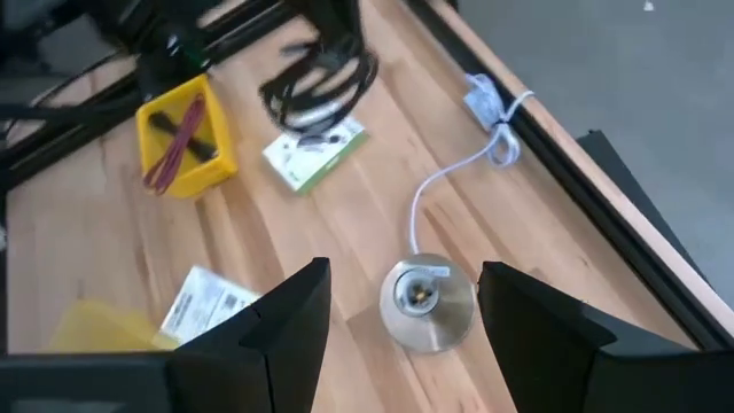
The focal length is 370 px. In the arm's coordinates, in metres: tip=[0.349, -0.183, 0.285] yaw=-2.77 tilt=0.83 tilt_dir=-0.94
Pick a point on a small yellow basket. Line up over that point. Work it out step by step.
Small yellow basket: pixel (197, 176)
Where the gripper would land: (467, 348)
Offset right in the picture: about -0.316 m
Offset up in the picture: about 0.211 m
Picture right, in the arm's axes = (cos(yaw), sin(yaw)) = (cos(-2.77), sin(-2.77)) = (-0.932, -0.363)
Picture up, in the arm's axes = (-sin(yaw), cos(yaw)) = (0.363, -0.932)
Move = offset right * picture right + offset up * picture up = -0.316 * (-0.932, -0.363) + 0.211 * (0.363, -0.932) = (0.371, -0.082) m
Target = tip + move = (0.349, -0.183) + (0.371, -0.082) = (0.720, -0.265) m
Length of the move = sqrt(0.371^2 + (-0.082)^2) = 0.380 m
Already lined up (within 0.02 m)? 0.380 >= 0.02, so no
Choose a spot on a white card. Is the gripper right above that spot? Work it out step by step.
White card: pixel (212, 298)
Where the gripper would land: (467, 348)
Offset right in the picture: about -0.288 m
Offset up in the picture: about 0.059 m
Picture right, in the arm's axes = (cos(yaw), sin(yaw)) = (cos(-2.77), sin(-2.77)) = (-0.932, -0.363)
Picture up, in the arm's axes = (-sin(yaw), cos(yaw)) = (0.363, -0.932)
Move = offset right * picture right + offset up * picture up = -0.288 * (-0.932, -0.363) + 0.059 * (0.363, -0.932) = (0.290, 0.050) m
Target = tip + move = (0.349, -0.183) + (0.290, 0.050) = (0.639, -0.133) m
Length of the move = sqrt(0.290^2 + 0.050^2) = 0.294 m
Lined up (within 0.02 m)? 0.294 >= 0.02, so no
